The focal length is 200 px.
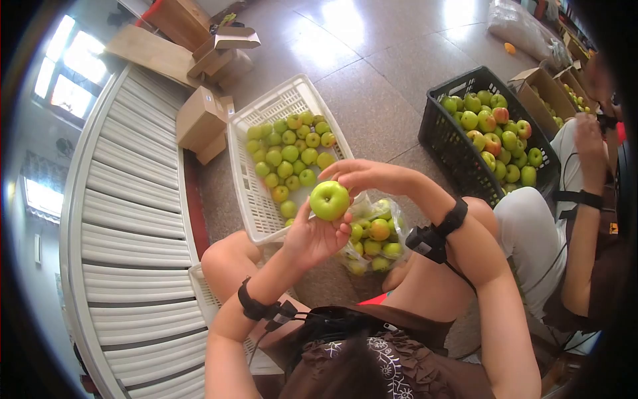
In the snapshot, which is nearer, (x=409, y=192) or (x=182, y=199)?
(x=409, y=192)

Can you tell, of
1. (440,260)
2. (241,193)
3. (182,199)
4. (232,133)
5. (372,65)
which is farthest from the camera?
(372,65)

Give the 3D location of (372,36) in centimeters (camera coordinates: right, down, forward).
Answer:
(32.8, -99.0, 98.7)

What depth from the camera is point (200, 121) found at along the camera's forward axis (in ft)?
2.91

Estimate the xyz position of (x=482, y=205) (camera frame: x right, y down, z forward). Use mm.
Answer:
(280, 23, 272)

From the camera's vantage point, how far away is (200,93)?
95.6 centimetres

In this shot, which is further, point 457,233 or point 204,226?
point 204,226

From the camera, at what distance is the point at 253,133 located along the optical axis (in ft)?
2.60

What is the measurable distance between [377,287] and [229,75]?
5.245ft

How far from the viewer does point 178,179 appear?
33.77 inches

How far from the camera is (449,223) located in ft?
0.79

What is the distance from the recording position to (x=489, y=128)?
43.9cm

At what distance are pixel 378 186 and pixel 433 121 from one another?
48.3 centimetres

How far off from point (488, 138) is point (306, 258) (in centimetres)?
59.8

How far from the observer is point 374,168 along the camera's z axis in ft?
0.89

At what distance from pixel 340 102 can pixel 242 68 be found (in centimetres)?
89.7

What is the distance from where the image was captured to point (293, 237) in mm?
299

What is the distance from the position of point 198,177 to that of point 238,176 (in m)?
0.66

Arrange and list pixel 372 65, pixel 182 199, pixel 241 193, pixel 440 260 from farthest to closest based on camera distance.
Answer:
pixel 372 65
pixel 182 199
pixel 241 193
pixel 440 260

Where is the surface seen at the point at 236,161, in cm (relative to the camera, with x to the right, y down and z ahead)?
(-30.4, -10.9, 67.8)

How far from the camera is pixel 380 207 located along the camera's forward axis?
64.3 cm

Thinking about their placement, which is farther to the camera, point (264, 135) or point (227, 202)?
point (227, 202)

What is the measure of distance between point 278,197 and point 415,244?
0.60m
